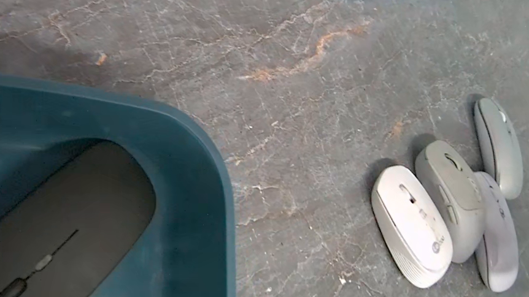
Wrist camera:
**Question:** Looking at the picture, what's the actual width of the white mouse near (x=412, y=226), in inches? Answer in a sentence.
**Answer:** Measured across, the white mouse near (x=412, y=226) comes to 2 in.

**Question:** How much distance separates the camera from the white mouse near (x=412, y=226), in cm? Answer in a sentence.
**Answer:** The range from the camera to the white mouse near (x=412, y=226) is 34 cm.

